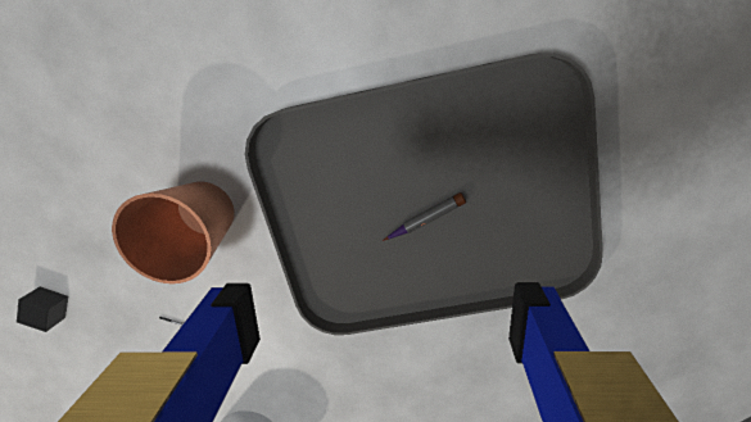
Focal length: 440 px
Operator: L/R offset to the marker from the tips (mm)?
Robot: 29 to the right
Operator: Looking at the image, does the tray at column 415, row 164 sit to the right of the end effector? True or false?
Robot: True
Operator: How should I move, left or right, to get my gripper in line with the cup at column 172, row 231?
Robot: left
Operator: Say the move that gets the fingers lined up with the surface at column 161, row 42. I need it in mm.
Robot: 204 to the left, 89 up
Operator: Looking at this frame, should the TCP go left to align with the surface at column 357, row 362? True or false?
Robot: True
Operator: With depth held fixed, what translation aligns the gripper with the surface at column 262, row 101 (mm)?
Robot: 122 to the left, 40 up
